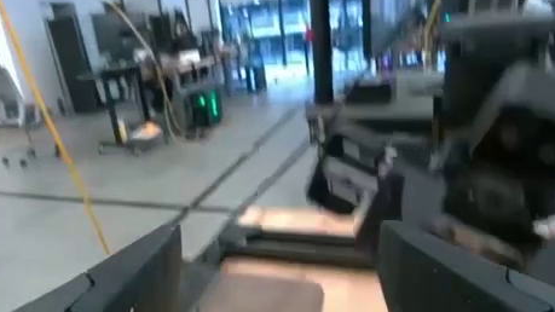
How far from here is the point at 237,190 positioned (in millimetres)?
2998

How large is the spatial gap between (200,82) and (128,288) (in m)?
5.04

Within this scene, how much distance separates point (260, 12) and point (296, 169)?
2.99 meters

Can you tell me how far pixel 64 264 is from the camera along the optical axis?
2226mm

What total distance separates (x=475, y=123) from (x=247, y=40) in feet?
18.21

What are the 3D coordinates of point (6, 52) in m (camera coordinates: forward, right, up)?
(5.170, -3.808, 1.461)

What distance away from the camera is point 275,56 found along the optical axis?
5.59 metres

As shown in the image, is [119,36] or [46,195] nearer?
[46,195]

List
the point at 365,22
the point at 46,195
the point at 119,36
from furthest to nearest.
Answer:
the point at 119,36 > the point at 46,195 > the point at 365,22

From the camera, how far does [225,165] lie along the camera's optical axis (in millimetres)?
3570

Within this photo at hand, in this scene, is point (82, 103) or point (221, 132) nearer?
point (221, 132)

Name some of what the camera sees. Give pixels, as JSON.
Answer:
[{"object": "clear bin", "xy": [269, 301]}]

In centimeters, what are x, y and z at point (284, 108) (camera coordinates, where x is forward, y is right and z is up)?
(516.2, 8.1, 62.1)

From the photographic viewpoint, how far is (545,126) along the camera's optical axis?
19.3cm

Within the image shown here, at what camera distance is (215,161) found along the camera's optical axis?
3.71 metres

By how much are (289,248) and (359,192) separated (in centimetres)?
41.2

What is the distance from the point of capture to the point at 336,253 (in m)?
0.61

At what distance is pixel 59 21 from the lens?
4918 mm
